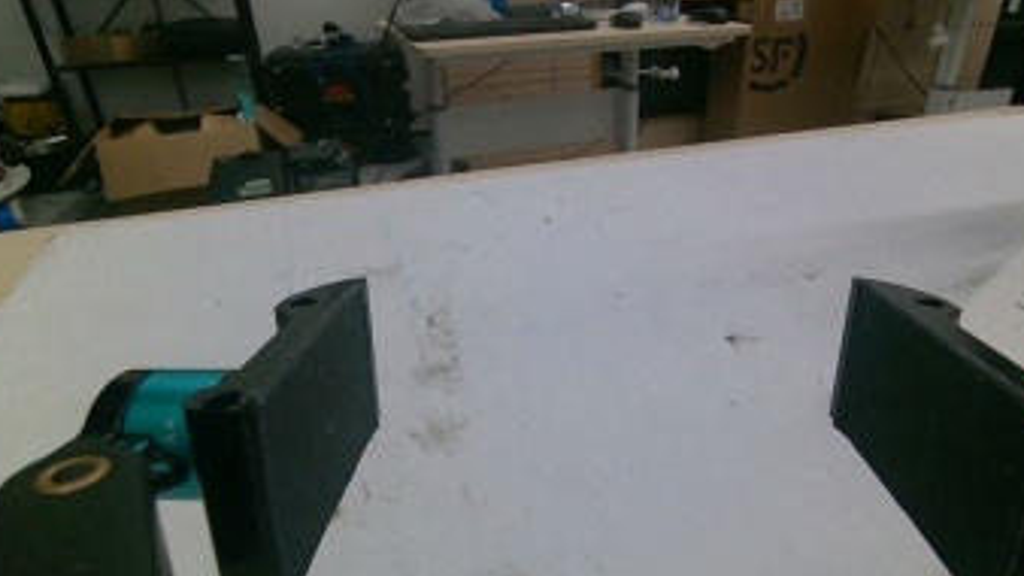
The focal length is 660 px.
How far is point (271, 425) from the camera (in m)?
0.069
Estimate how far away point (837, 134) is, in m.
0.541
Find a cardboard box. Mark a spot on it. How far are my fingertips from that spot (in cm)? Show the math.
Where the fingertips would meet: at (605, 355), depth ≈ 11.4 cm
Cardboard box: at (786, 77), depth ≈ 244.4 cm
Forward = object depth - fingertip depth = 244.4 - 11.4 = 233.0 cm
Right of the fingertips ≈ 87.4 cm
Down from the fingertips ≈ -88.3 cm
Straight-line distance = √(forward² + right² + down²) = √(233.0² + 87.4² + (-88.3)²) = 264.1 cm
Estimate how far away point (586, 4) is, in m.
1.769
